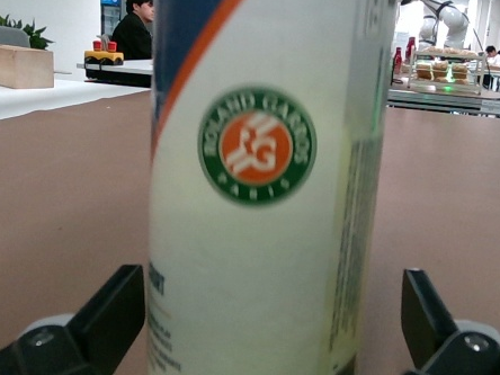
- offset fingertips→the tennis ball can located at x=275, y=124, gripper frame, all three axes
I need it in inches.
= right: 0.2, up: 2.7, back: 2.1
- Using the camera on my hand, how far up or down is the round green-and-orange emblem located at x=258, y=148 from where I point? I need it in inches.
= up: 2.5
